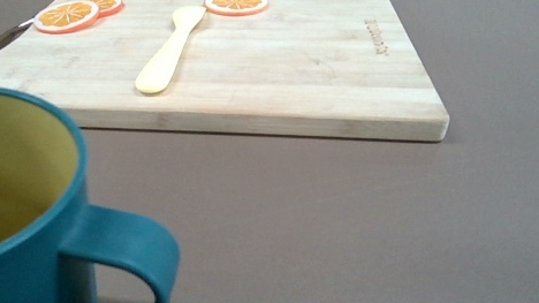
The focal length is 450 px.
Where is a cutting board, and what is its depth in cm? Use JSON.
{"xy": [326, 63], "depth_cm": 32.1}
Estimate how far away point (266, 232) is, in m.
0.22
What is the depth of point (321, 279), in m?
0.20
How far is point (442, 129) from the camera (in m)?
0.27
